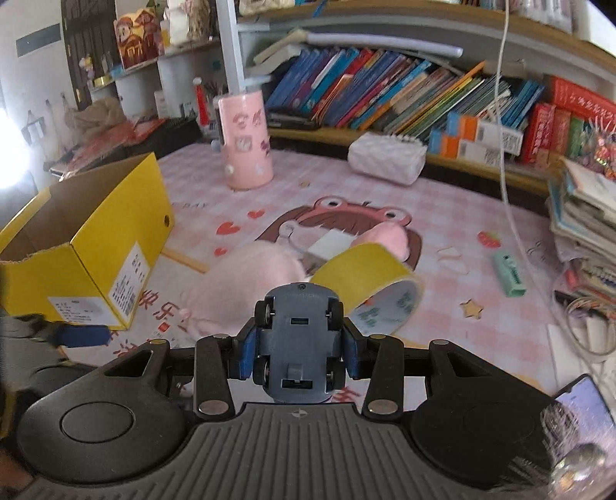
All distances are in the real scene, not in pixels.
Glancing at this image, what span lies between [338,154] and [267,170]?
0.172 meters

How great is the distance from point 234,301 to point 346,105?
20.56 inches

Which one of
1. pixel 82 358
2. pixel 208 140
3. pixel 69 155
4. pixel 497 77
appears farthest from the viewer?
pixel 69 155

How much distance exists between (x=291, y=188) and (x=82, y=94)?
2.469 metres

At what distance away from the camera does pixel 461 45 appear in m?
0.389

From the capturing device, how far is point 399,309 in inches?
9.21

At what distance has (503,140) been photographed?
0.369 m

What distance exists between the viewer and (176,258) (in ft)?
1.128

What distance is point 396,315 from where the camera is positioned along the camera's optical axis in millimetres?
235

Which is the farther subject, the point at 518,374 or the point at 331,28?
the point at 331,28

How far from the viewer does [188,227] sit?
39.9cm

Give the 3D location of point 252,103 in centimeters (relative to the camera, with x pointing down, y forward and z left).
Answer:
(-23.2, 39.1, 6.9)

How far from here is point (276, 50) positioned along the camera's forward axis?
522mm

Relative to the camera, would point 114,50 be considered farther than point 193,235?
Yes

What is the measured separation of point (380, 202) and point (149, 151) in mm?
631

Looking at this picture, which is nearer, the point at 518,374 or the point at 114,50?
the point at 518,374

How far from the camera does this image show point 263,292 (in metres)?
0.207

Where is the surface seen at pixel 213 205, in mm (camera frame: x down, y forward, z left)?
(-80, 441, 135)

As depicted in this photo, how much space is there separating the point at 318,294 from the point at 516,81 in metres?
0.592

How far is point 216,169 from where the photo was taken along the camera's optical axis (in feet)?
1.842

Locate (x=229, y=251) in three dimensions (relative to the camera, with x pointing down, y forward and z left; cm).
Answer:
(-0.5, 34.6, 8.5)

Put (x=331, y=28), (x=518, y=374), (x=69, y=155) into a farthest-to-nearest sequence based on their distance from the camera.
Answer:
(x=69, y=155)
(x=331, y=28)
(x=518, y=374)

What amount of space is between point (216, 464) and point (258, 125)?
1.476 feet
